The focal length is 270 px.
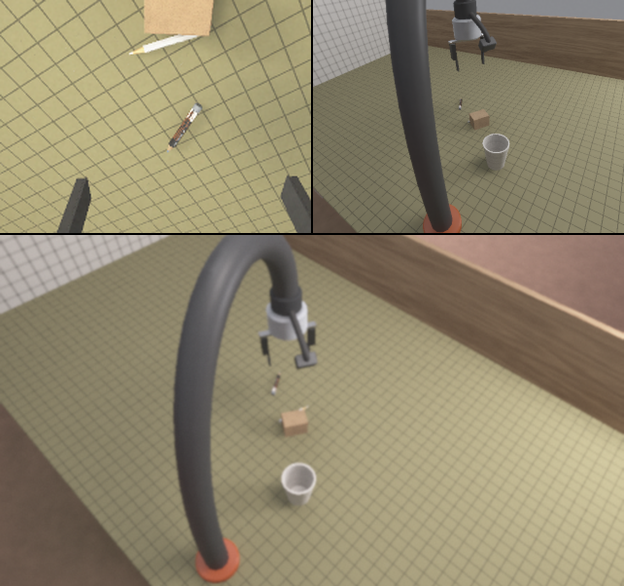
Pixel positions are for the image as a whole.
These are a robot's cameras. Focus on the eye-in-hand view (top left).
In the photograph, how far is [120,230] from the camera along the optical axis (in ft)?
1.60

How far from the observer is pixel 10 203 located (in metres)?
0.46

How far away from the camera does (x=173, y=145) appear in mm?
370

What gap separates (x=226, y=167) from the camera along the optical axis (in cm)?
40.0

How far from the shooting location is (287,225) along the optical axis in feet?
1.53

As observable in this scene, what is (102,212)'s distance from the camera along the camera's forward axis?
0.46m

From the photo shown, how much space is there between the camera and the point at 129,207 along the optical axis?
456 mm
